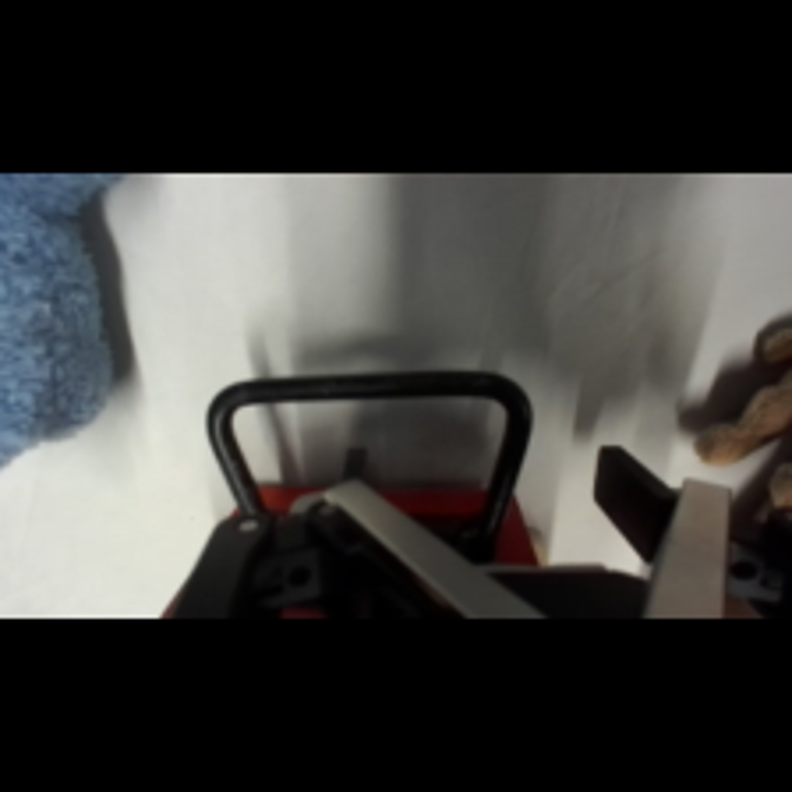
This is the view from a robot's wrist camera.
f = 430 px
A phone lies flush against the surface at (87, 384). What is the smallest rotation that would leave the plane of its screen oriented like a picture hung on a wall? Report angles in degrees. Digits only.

2

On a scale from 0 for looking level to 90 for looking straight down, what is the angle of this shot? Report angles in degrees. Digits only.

67

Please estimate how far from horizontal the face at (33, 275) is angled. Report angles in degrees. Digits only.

73

